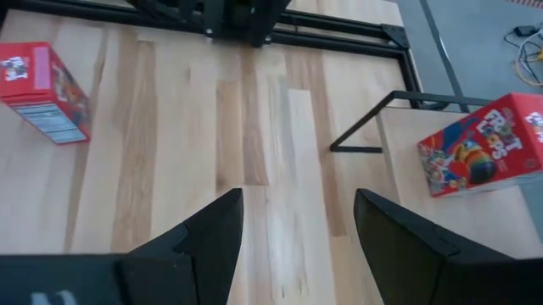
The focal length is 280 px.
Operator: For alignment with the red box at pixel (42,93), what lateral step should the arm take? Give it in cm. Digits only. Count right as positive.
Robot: -25.3
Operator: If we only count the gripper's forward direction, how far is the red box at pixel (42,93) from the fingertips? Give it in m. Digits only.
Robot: 0.192
